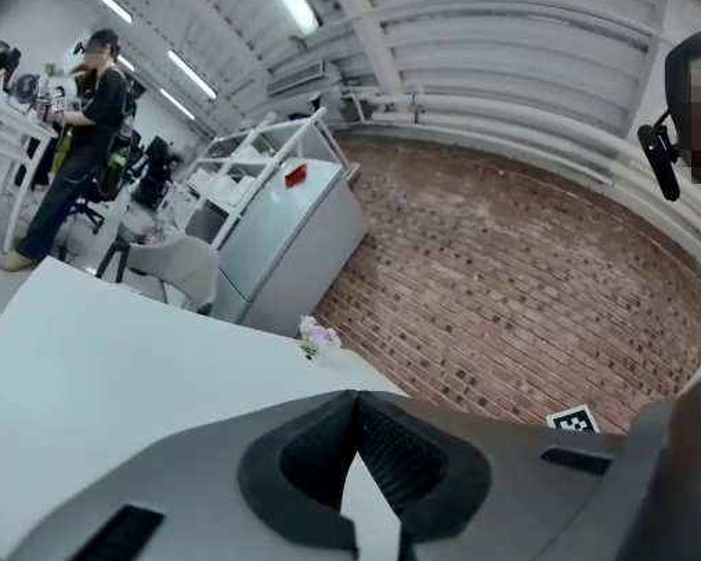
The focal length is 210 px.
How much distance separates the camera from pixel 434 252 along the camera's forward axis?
1298mm

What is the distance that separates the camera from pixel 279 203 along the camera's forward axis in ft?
3.719

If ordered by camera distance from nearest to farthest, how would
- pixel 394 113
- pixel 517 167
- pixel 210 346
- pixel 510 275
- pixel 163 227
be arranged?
1. pixel 210 346
2. pixel 510 275
3. pixel 517 167
4. pixel 394 113
5. pixel 163 227

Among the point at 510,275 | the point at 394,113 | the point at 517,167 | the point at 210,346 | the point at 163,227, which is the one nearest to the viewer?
the point at 210,346

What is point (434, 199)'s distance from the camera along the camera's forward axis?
143.6cm

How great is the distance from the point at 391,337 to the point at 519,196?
131.0 centimetres

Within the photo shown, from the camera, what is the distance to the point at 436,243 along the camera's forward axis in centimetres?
131.4

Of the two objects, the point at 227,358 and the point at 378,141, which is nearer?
the point at 227,358

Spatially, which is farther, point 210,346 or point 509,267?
point 509,267

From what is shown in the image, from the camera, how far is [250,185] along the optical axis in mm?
1268

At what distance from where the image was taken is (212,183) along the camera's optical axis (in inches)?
70.80

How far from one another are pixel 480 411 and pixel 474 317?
0.513m

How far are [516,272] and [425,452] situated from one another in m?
1.354

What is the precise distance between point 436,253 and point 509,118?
1.141 metres

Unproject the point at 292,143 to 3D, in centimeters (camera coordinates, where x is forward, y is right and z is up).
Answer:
(129.0, -40.5, 96.2)

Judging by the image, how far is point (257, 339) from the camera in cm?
56.3

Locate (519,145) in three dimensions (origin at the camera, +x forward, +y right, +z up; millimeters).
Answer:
(1091, 1186, 969)

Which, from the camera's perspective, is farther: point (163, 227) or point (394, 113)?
point (163, 227)

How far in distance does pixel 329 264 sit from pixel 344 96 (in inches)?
70.45

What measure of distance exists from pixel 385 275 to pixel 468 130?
131.7 cm

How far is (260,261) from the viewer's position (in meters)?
1.031

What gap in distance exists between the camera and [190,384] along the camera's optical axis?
26.2 centimetres

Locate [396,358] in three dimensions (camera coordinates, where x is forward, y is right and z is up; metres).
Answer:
(1.166, 0.268, -0.460)
